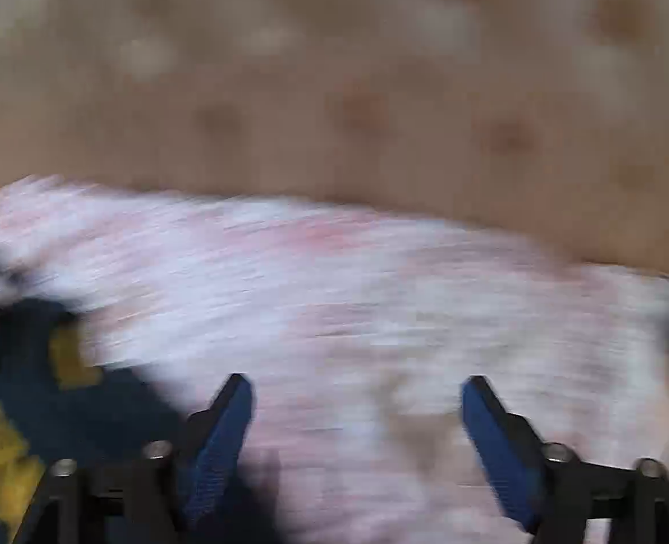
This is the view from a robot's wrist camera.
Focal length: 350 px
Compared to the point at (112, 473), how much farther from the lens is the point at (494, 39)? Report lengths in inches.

6

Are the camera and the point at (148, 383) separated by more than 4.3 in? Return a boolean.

true

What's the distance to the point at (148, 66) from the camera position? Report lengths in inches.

10

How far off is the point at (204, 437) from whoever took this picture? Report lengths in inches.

3

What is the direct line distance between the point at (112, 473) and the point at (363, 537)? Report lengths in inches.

5

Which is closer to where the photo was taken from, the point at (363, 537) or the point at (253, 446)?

point at (363, 537)

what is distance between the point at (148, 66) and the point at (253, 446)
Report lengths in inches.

13

